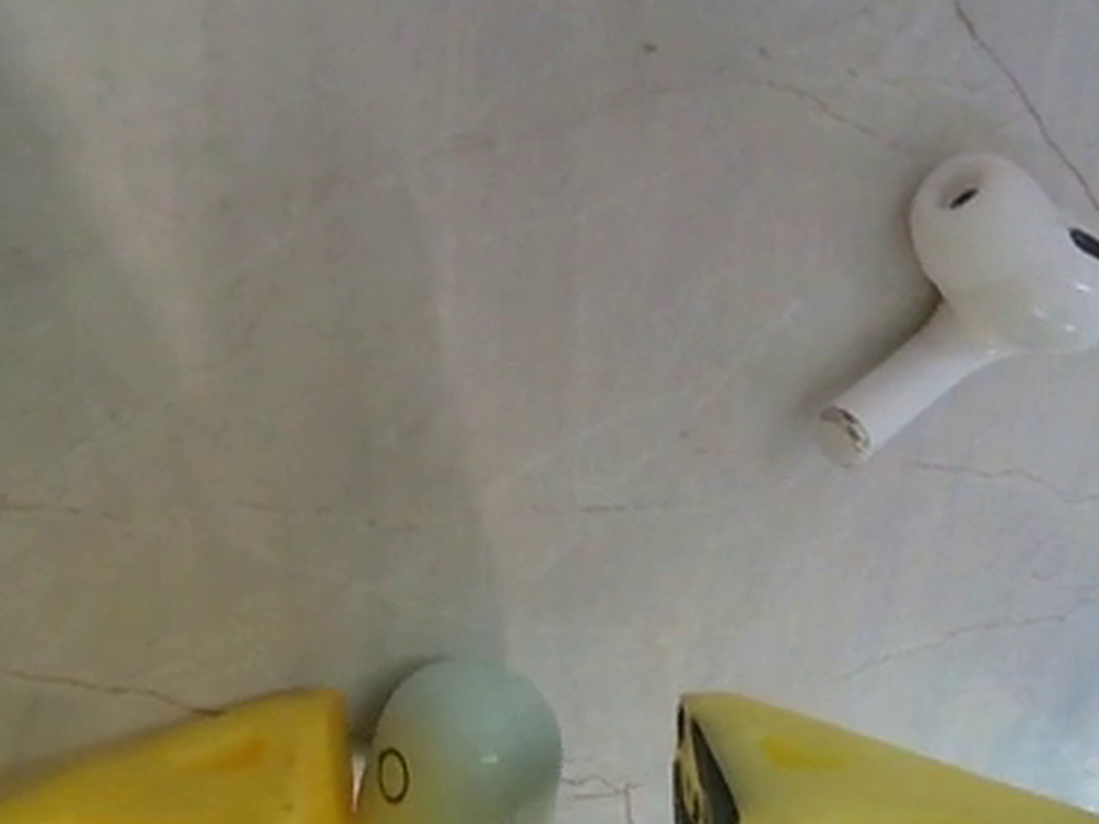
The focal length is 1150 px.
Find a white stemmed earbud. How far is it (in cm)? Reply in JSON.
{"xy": [998, 293], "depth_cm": 10.5}
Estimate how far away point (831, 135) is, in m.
0.098
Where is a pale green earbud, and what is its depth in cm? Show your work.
Position in the image: (457, 793)
Opposite edges: (358, 796), (556, 796)
Apparent size = 556 − 358 = 198 px
Physical size ≈ 1.6 cm
Distance = focal length × physical size / apparent size = 1150 × 1.6 / 198 = 9.3 cm
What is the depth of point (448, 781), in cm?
8.6
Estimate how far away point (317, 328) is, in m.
0.078
